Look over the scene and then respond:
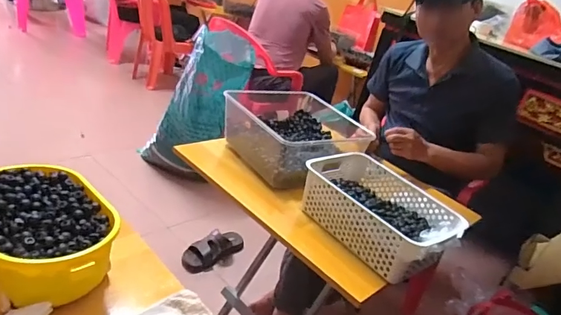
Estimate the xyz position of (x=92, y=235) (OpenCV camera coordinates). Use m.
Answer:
(-0.260, 0.107, 0.590)

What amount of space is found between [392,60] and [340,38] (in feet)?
4.243

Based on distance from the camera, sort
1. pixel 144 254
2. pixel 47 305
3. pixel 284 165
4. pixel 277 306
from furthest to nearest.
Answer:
pixel 277 306 → pixel 284 165 → pixel 144 254 → pixel 47 305

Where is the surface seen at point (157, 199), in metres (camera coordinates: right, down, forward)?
(-0.493, 0.168, 1.714)

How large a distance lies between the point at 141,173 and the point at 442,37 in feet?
4.388

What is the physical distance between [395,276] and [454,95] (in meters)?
0.783

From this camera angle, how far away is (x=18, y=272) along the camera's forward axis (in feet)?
1.722

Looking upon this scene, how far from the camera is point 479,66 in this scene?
1.314 m

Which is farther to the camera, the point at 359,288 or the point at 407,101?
the point at 407,101

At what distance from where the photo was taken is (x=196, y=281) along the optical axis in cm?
138.0

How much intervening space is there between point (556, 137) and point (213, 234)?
4.173 ft

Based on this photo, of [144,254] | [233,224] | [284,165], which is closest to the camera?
[144,254]

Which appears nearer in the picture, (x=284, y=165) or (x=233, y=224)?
(x=284, y=165)

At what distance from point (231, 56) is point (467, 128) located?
108.1cm

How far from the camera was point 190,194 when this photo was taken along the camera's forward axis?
1.791 m

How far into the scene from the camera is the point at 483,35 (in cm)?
197.5

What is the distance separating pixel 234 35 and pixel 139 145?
69.7 cm

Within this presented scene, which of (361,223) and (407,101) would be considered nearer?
(361,223)

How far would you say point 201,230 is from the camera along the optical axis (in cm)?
156.1

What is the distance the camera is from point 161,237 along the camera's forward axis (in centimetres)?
149.1

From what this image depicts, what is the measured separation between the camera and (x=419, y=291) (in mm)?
1209

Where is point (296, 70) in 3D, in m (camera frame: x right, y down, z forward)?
(0.079, -0.429, 2.116)

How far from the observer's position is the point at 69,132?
204.8 cm
